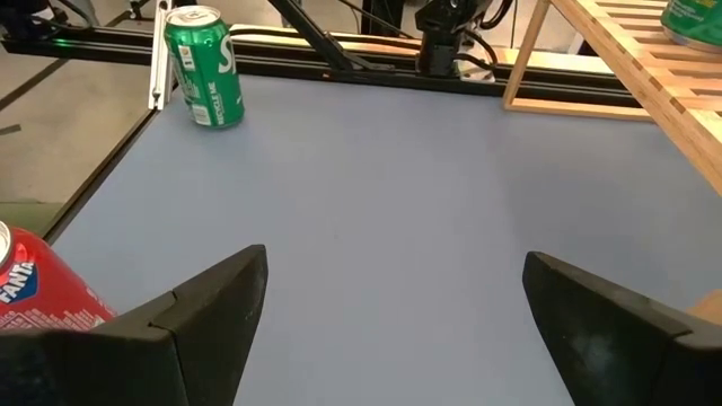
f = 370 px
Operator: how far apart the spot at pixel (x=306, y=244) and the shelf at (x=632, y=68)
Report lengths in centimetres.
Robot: Approximately 29.2 centimetres.
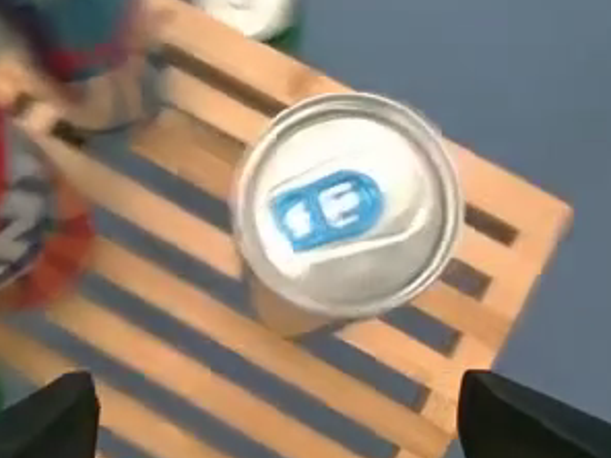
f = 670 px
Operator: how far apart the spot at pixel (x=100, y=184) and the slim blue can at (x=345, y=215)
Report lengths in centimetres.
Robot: Approximately 17.1 centimetres.
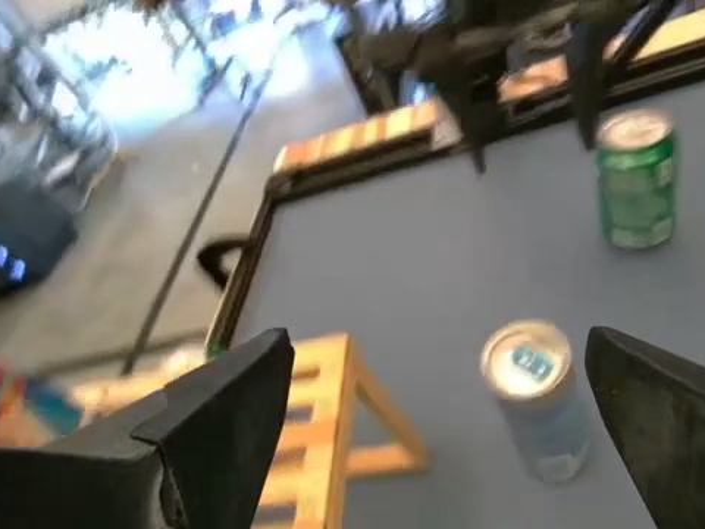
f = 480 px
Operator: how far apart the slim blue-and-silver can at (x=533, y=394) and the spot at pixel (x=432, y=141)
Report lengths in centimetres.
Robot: Approximately 53.6 centimetres.
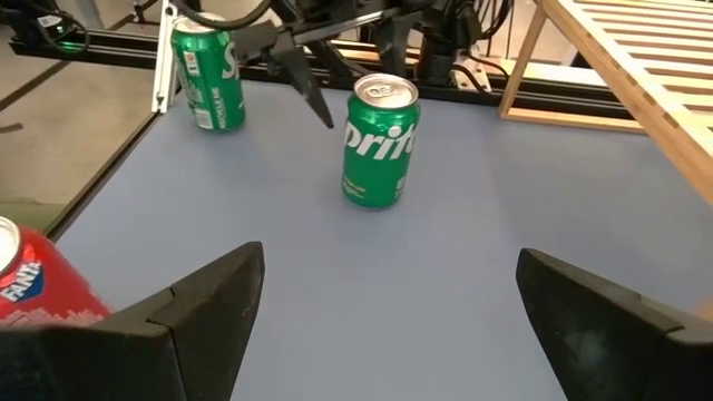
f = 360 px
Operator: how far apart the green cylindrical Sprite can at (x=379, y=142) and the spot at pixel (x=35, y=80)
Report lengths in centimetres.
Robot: Approximately 251.2 centimetres.
